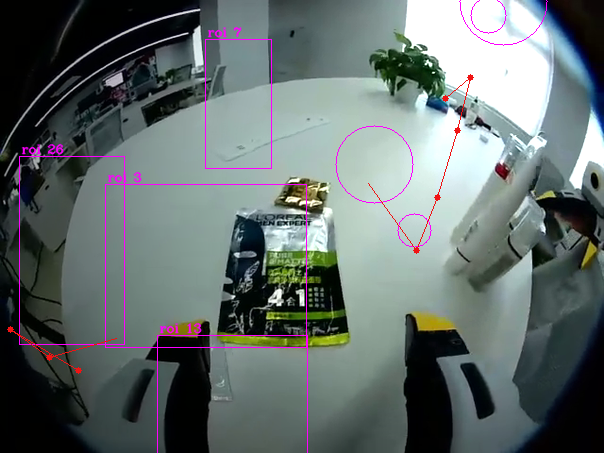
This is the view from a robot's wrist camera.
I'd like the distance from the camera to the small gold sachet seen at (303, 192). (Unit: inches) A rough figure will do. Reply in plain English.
Depth: 11 inches.

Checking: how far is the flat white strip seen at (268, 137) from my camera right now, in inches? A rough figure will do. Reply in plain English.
15 inches from the camera.

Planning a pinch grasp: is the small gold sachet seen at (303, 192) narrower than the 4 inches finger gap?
Yes

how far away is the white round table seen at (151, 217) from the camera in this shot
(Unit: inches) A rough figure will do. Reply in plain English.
Somewhere near 10 inches.

